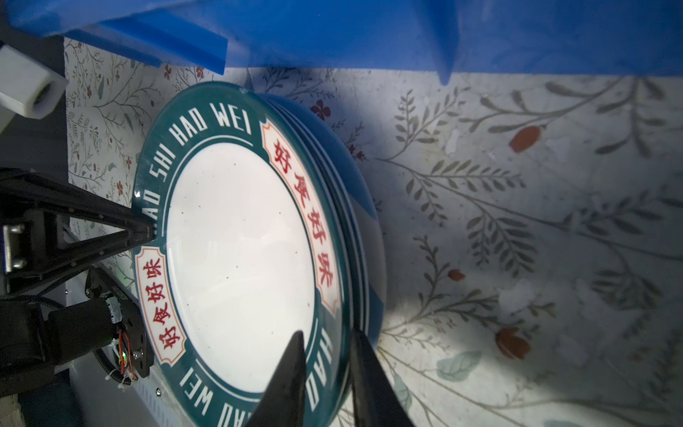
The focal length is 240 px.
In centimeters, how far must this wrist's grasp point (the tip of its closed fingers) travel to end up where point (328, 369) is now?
1.3

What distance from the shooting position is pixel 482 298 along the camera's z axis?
0.107 meters

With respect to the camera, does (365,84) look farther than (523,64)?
Yes

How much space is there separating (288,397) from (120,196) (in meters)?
0.379

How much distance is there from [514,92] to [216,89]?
0.136 m

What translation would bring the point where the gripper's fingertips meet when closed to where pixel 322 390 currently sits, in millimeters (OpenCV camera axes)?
(-2, 22, 7)

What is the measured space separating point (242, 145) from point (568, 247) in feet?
0.508

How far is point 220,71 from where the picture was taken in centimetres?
16.8

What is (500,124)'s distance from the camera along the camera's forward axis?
0.099 m

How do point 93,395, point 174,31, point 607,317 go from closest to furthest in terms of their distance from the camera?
1. point 607,317
2. point 174,31
3. point 93,395

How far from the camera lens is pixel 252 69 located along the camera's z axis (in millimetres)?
174

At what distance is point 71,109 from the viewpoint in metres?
0.411

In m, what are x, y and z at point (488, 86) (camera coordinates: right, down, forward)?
(0.067, -0.048, 0.100)

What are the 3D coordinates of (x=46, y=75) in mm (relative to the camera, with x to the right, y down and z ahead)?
(-183, -81, 154)

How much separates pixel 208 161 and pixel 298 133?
8.8 centimetres

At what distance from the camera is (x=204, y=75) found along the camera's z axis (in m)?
0.204

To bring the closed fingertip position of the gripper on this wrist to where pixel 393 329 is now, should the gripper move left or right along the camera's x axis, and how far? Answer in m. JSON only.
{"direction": "right", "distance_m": 0.036}

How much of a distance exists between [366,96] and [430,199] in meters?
0.061

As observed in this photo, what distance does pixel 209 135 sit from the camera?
149 millimetres

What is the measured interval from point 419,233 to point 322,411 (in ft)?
0.278

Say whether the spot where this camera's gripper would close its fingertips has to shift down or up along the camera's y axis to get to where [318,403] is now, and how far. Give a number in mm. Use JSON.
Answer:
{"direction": "down", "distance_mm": 28}

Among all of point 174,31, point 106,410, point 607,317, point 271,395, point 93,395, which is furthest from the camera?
point 93,395

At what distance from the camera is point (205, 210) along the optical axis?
0.553 ft

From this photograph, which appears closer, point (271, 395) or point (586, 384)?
point (271, 395)

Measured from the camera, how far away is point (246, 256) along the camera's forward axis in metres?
0.153

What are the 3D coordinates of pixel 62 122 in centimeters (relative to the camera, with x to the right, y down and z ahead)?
(-51.2, -15.4, 45.8)
